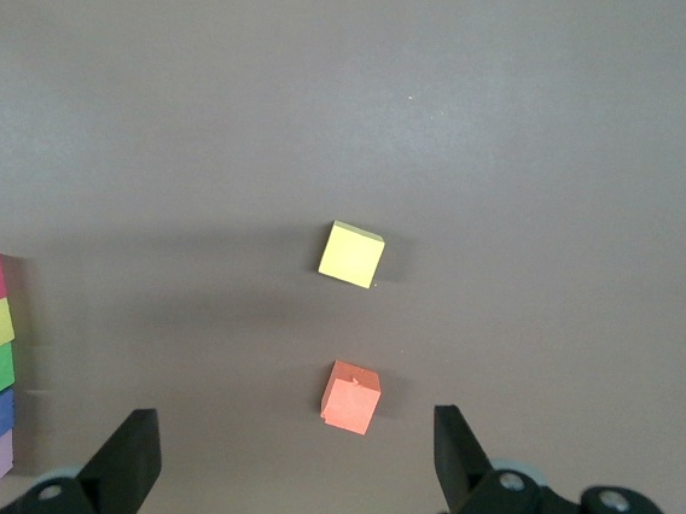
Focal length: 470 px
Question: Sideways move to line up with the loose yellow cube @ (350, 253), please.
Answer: 4.0 cm to the right

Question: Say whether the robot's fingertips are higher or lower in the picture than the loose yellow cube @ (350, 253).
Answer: Lower

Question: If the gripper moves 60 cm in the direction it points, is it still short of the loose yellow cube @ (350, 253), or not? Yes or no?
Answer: No

